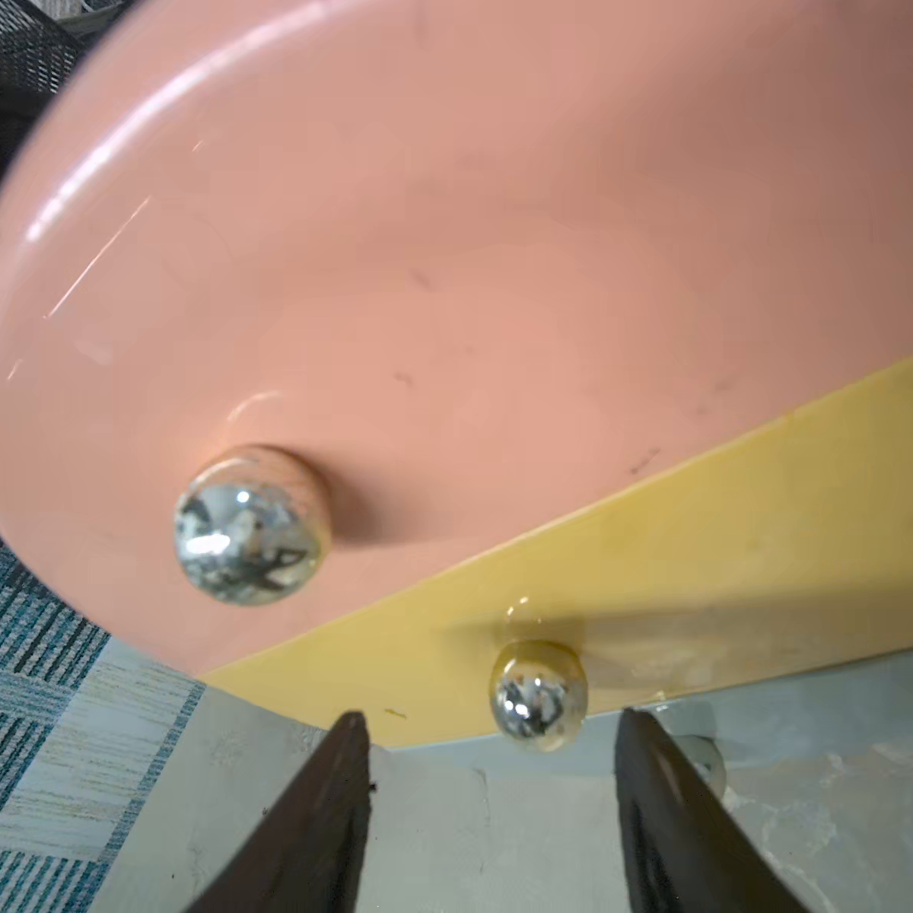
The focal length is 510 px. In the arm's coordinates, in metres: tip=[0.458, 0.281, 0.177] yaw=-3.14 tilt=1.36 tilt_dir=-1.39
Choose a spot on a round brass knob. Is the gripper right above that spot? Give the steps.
Round brass knob: at (555, 711)
Where the gripper would land: (497, 745)
Gap right in the image ≈ 0.004 m
Gap up in the image ≈ 0.009 m
Image right, in the arm's axes = (cos(yaw), sin(yaw)) = (cos(-3.14), sin(-3.14)) = (-1.000, -0.002)
Image up, in the arm's axes = (-sin(yaw), cos(yaw)) = (0.002, -1.000)
Move = gap right * image right + gap up * image up = 0.004 * (-1.000, -0.002) + 0.009 * (0.002, -1.000) = (-0.004, -0.009) m
Target = tip + move = (0.458, 0.281) + (-0.004, -0.009) = (0.454, 0.272) m
Distance to move = sqrt((-0.004)^2 + (-0.009)^2) = 0.010 m
Lined up (within 0.02 m)? 0.010 < 0.02, so yes
